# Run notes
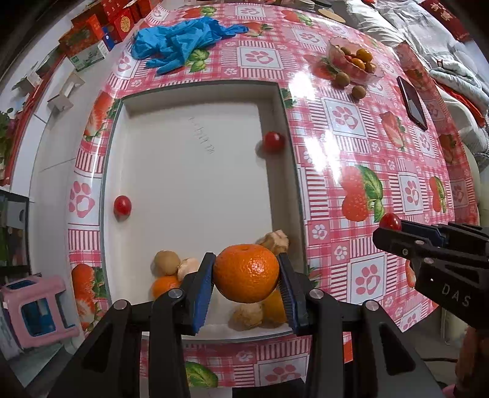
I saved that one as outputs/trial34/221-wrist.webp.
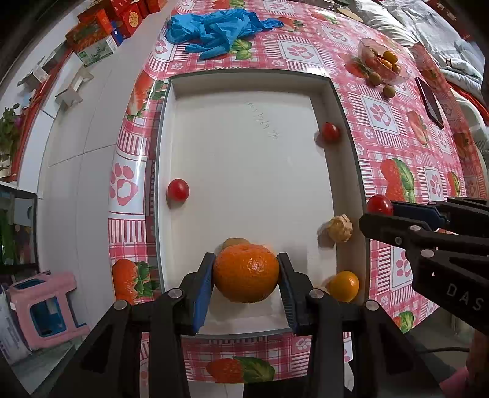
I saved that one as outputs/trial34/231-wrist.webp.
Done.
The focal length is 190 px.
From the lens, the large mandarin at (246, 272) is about 97 millimetres away.
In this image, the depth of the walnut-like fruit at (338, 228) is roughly 180 millimetres.
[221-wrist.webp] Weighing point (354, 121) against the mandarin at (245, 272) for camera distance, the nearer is the mandarin at (245, 272).
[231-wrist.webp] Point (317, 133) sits 214 millimetres from the camera.
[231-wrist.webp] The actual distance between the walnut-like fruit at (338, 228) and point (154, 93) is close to 288 millimetres.
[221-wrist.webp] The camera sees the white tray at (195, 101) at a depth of 219 millimetres.
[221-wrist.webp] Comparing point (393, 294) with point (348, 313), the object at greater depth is point (393, 294).
